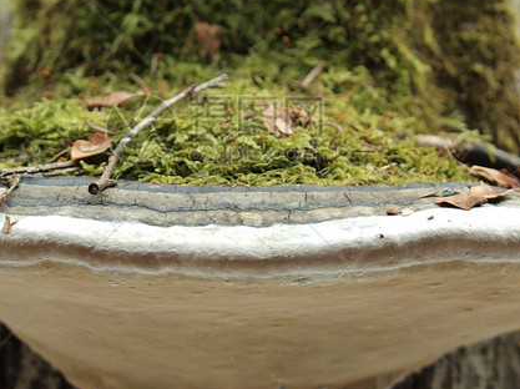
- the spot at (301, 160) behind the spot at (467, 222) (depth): 80mm.
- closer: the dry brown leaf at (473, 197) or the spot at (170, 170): The dry brown leaf at (473, 197).
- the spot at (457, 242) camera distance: 236mm.
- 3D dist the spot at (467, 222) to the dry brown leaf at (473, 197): 24mm.
